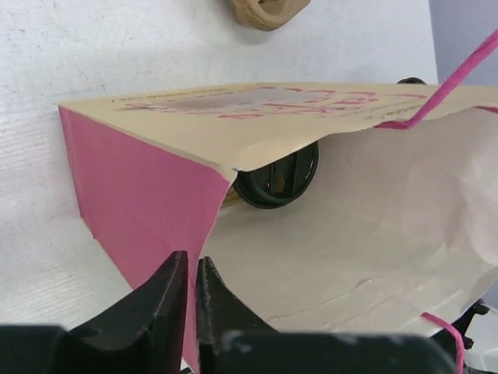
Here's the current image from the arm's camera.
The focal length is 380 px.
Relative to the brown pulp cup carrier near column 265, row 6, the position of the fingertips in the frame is lower.
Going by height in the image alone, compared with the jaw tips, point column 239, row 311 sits lower.
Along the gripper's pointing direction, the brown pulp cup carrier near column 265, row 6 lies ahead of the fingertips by 36.2 centimetres.
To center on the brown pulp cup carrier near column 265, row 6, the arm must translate right.
